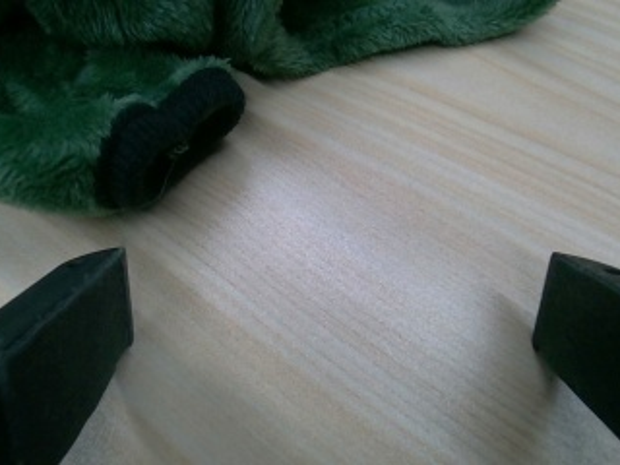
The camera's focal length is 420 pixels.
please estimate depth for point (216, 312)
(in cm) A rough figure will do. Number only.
10

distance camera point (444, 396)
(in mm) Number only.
93

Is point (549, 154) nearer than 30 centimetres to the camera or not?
Yes

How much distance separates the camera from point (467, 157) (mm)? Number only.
122

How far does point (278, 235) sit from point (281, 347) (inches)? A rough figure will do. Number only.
1

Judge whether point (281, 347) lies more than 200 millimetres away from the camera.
No

